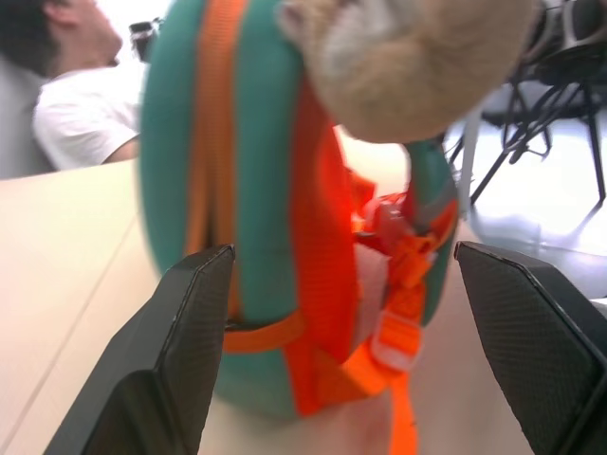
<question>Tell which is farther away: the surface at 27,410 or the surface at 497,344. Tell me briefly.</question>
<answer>The surface at 27,410 is further away.</answer>
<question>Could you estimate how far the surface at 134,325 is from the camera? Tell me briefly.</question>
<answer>The surface at 134,325 sits about 6.4 centimeters away.</answer>
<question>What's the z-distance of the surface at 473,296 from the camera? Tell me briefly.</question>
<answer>It's about 9.6 centimeters away.</answer>
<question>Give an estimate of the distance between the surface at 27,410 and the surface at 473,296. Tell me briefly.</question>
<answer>roughly 33.2 centimeters</answer>
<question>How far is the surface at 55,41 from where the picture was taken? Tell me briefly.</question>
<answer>It's about 82.4 centimeters away.</answer>
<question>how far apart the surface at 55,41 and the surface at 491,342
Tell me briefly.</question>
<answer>Around 104.9 centimeters.</answer>
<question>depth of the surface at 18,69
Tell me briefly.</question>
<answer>Roughly 83.5 centimeters from the viewpoint.</answer>
